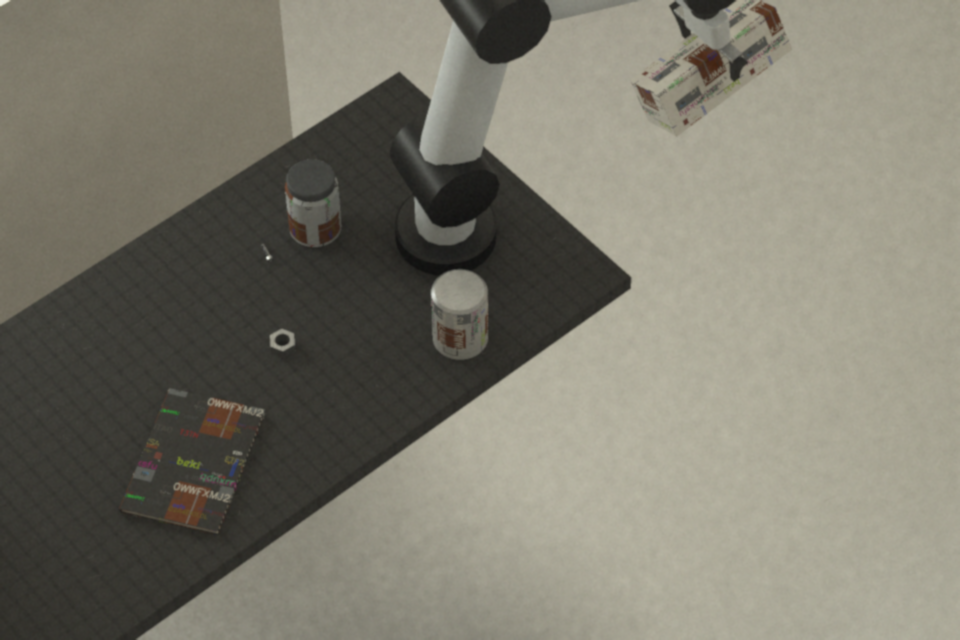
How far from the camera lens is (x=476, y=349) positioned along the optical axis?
3.367 m

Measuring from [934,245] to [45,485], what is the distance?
1.800 m

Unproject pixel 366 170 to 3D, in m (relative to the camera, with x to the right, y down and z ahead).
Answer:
(-0.161, -0.212, 3.576)

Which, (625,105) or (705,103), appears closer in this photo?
(705,103)

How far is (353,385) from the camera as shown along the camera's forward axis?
335.6 cm

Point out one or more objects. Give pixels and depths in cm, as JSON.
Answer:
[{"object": "can", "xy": [460, 314], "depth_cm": 329.3}, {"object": "nut", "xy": [282, 349], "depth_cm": 337.0}]

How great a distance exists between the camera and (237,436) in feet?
10.816

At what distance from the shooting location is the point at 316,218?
11.278 feet

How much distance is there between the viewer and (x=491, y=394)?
4.216 meters

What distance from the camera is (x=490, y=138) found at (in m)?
4.549

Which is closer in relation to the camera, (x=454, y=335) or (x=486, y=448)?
(x=454, y=335)

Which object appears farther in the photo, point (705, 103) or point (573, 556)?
point (573, 556)

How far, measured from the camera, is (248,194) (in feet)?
11.650

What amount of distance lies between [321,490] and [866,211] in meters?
1.537

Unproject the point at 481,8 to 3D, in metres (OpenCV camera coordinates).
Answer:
(0.002, -0.384, 3.110)

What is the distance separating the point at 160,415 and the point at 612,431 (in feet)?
3.504

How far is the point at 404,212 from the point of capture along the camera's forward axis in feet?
11.435

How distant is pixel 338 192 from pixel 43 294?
746mm
